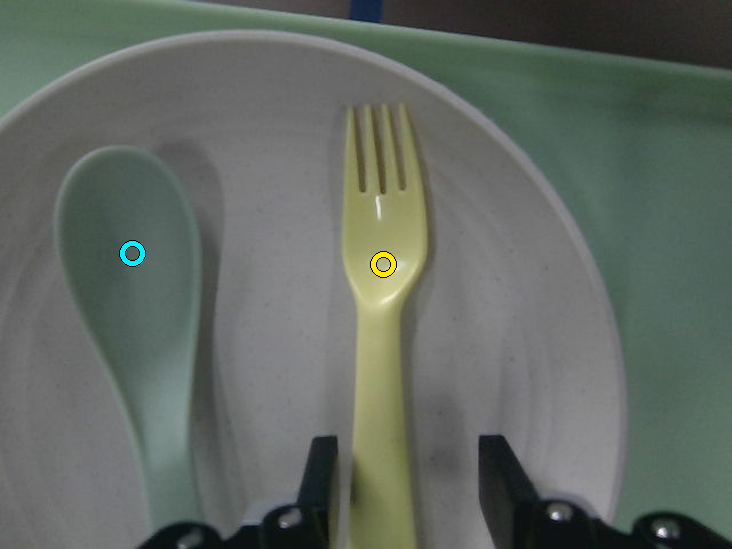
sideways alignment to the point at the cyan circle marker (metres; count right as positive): -0.084
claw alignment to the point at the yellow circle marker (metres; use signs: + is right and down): [-0.008, -0.061]
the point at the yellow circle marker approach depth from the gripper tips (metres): 0.007
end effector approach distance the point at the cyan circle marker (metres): 0.008
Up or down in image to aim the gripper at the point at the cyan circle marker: up
